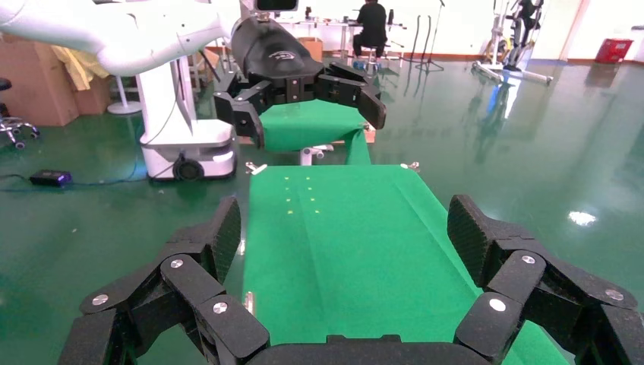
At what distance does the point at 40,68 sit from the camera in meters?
2.234

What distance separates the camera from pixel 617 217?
178.5 centimetres

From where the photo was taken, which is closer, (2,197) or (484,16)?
(2,197)

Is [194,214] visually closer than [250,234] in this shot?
No

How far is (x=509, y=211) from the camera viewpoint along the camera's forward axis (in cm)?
184.4

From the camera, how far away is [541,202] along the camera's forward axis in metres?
1.907

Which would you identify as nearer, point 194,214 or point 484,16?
point 194,214

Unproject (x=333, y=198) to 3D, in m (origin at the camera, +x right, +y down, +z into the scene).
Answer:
(0.027, 0.036, 0.942)

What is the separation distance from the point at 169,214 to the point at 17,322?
25.86 inches

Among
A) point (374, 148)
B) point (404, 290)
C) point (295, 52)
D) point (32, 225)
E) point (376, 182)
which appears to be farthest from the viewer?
point (374, 148)

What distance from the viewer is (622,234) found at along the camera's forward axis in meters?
1.671

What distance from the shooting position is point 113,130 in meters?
2.445

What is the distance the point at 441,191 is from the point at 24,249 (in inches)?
82.44

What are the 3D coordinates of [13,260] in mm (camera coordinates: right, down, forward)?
(-1269, 303, 1340)

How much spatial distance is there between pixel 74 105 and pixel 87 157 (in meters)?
0.779

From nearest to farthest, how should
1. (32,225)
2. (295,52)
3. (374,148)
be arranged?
(295,52) < (32,225) < (374,148)

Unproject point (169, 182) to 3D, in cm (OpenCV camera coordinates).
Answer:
(-86.3, -2.3, 184.5)

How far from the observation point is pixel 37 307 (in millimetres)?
1161

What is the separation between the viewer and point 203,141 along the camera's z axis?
5.777 feet

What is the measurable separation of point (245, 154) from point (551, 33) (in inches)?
200.73

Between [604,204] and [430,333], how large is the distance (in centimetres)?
193.7

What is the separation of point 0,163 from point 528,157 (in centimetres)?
348.3

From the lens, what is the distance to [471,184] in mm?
2076
